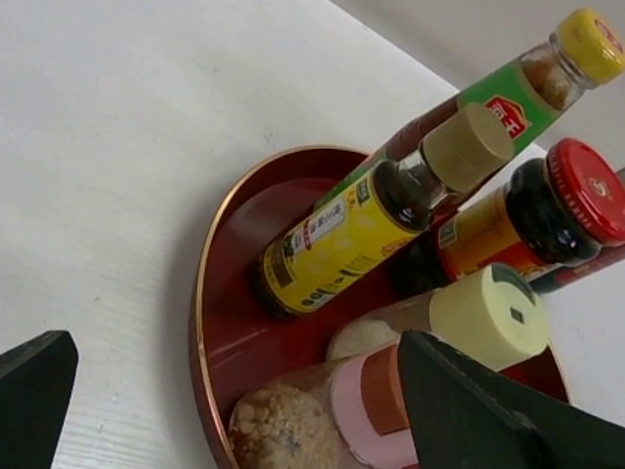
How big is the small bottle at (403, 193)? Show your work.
Real span ≈ 14.7 cm
Edges: (261, 298), (500, 123)
Span in pixels = sqrt((500 - 261)^2 + (298 - 123)^2) = 296 px
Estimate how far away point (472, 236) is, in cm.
35.5
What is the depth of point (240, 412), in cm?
28.5
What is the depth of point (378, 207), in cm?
25.9
